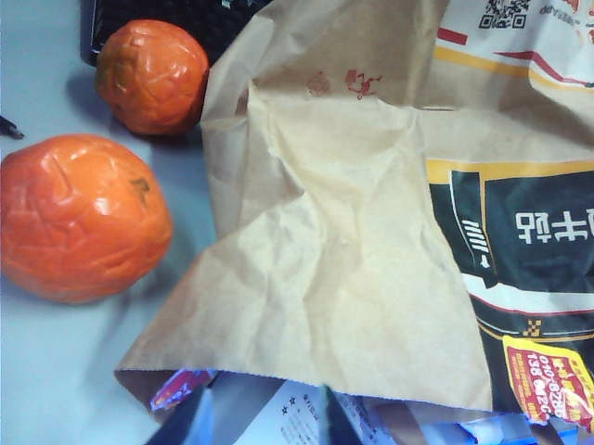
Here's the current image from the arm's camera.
Euclidean point <6, 357>–point <175, 208> (centimetres) = 12.7
point <351, 357> depth (from camera) (centimetres) = 16.7
point <286, 275> distance from lens (centimetres) = 18.0
Distance (point <114, 277>, point <197, 247>) (centimetres) = 8.4
farther-by point <192, 39> vs point <6, 357> (centimetres) = 11.3
